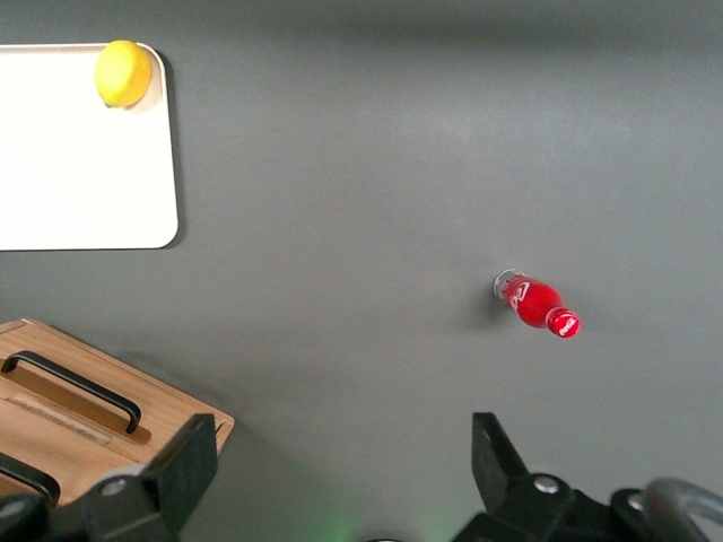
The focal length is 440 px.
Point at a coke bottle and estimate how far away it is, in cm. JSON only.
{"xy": [533, 299], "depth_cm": 49.4}
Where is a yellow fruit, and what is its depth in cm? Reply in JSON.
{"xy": [124, 64], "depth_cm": 53.2}
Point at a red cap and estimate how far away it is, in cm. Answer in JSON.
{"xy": [563, 322], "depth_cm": 44.4}
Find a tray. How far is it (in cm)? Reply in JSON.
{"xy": [88, 183], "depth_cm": 59.5}
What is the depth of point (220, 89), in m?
0.578
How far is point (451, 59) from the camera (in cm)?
57.4
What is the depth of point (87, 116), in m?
0.582
